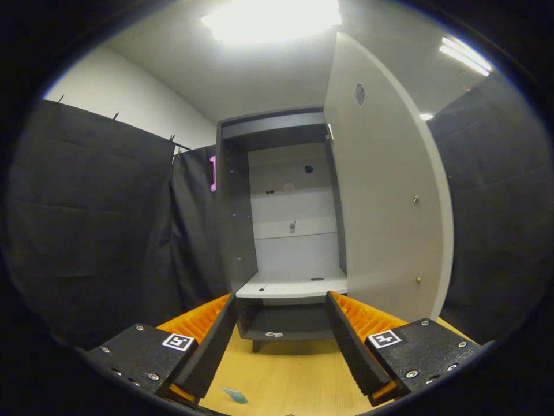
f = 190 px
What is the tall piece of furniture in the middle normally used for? It is normally used for storing things behind a door.
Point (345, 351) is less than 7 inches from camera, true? yes
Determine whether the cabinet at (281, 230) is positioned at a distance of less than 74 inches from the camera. yes
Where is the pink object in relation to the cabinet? Next to its upper left side
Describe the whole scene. A tall, mostly empty cabinet with grey sides stands with its large pale door open to the right. Dark curtains hang on both sides, bright lights shine from the ceiling, and the surface below looks like light wood. Two black and orange gripper fingers with square black-and-white markers reach in from the bottom of the view.
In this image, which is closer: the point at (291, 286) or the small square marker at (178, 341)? the small square marker
